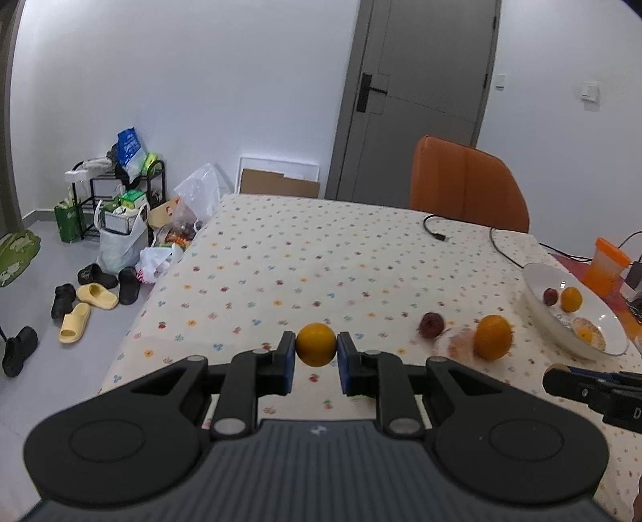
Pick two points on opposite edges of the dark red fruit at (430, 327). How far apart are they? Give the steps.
True span ~ 2.6 cm
Endpoints: (425, 338), (438, 313)
Apparent span = sqrt((438 - 425)**2 + (338 - 313)**2) = 28 px
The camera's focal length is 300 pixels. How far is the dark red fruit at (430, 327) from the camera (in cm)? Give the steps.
Distance from the camera = focal length * true span / apparent span = 300 * 2.6 / 28 = 27.9 cm
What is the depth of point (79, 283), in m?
1.233
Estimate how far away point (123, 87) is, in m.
1.286
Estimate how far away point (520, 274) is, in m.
0.416
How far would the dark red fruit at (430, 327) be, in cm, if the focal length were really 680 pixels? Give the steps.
Distance from the camera = focal length * true span / apparent span = 680 * 2.6 / 28 = 63.1 cm
